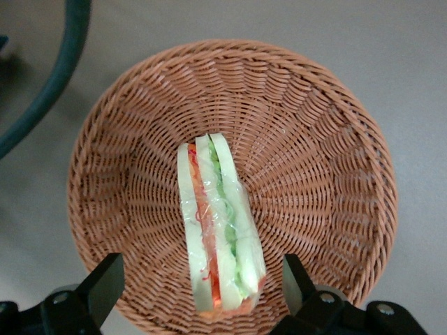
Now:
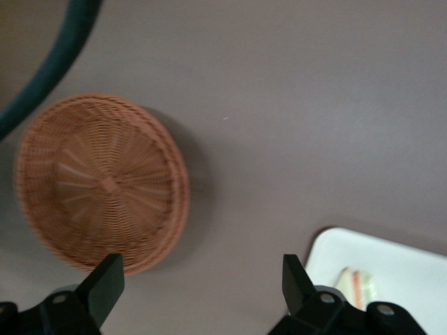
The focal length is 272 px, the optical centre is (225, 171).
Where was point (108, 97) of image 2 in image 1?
[308, 63]
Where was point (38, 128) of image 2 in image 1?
[148, 75]
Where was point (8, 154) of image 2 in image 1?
[61, 97]
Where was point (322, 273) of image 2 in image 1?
out of view
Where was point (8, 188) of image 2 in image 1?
[41, 149]
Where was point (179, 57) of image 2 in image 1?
[418, 36]
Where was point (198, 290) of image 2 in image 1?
out of view
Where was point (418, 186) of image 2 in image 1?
out of view
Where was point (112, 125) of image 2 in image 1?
[263, 109]
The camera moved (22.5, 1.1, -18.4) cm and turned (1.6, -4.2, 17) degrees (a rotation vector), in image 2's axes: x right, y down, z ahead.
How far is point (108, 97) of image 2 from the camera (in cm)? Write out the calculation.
Same point in image 1: (308, 63)
Lens distortion: small
Without the rotation = (308, 63) rotated by (-1.6, 4.2, -17) degrees = (294, 47)
Parallax in x = 294 - 108 = 186 px
Pixels from centre = 294 - 225 = 69 px
Depth = (focal length * move right - pixels from centre * move ahead) / parallax = (272 * 22.5 - 69 * (-18.4)) / 186 = (6120 - (-1269.6)) / 186 = 7389.6 / 186 = 39.7 cm
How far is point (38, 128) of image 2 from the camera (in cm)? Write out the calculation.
Same point in image 1: (148, 75)
Lens distortion: small
Without the rotation = (148, 75) rotated by (-1.6, 4.2, -17) degrees = (147, 108)
Parallax in x = 147 - 38 = 109 px
Pixels from centre = 147 - 225 = -78 px
Depth = (focal length * move right - pixels from centre * move ahead) / parallax = (272 * 22.5 - (-78) * (-18.4)) / 109 = (6120 - 1435.2) / 109 = 4684.8 / 109 = 43.0 cm
